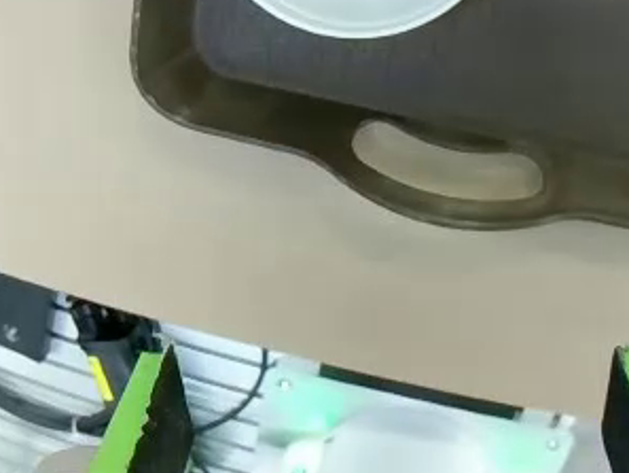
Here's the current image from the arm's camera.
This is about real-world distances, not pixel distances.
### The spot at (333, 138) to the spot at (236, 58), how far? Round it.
6 centimeters.

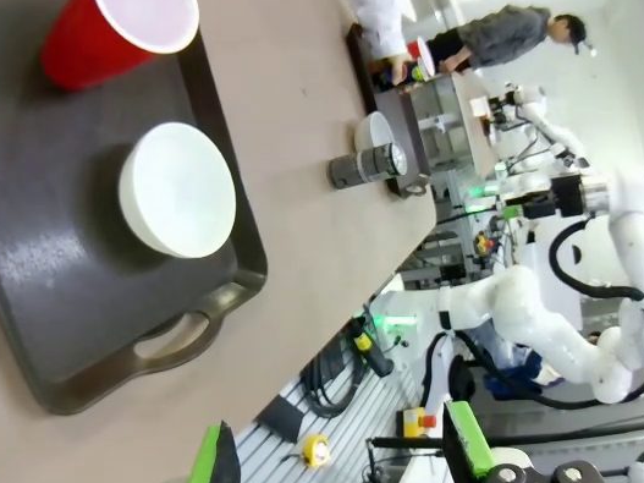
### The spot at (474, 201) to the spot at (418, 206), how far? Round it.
171 centimeters.

